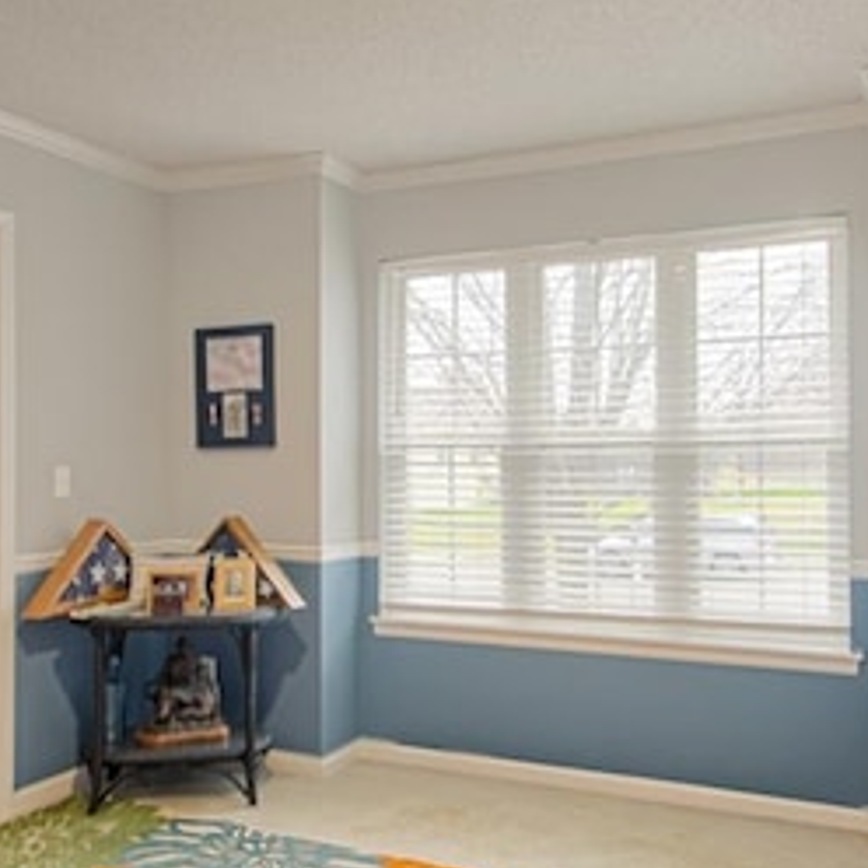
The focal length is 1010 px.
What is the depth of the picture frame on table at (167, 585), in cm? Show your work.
Opposite edges: (134, 585), (207, 585)
True span ≈ 27.1 cm
Span in the image = 207 - 134 = 73 px
Depth = focal length × true span / span in the image = 1010 × 27.1 / 73 = 374.9 cm
